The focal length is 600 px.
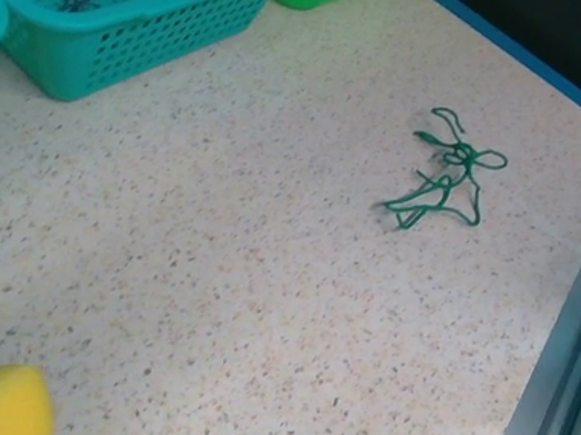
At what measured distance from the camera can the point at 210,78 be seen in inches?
19.26

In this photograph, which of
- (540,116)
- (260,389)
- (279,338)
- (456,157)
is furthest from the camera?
(540,116)

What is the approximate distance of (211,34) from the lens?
48.2 cm

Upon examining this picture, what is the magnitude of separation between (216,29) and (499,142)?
28.4 centimetres

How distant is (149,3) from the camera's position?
0.357 meters

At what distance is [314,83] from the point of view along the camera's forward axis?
0.527m

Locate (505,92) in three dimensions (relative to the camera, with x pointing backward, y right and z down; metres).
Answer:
(-0.614, 0.230, -0.134)

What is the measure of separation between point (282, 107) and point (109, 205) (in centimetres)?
17.2

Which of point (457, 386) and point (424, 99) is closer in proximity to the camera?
point (457, 386)

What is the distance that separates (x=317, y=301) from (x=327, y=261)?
3.4 centimetres

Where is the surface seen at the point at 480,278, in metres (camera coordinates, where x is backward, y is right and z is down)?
(-0.449, 0.146, 0.047)

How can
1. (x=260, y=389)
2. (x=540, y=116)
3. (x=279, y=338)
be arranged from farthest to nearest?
(x=540, y=116) → (x=279, y=338) → (x=260, y=389)

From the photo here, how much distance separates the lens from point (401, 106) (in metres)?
0.545

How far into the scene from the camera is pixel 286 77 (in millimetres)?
519

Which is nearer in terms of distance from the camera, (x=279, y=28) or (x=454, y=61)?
(x=279, y=28)

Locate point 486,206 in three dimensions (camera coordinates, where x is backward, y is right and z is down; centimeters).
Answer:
(-50.0, 16.9, -0.9)

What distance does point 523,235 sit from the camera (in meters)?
0.491

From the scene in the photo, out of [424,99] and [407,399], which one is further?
[424,99]

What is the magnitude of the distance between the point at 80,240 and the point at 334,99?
252 millimetres

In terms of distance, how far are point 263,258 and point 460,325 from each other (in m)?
0.147

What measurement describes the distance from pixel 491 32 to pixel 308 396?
523 mm

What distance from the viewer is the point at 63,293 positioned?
1.150 ft

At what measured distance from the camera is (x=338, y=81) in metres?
0.537
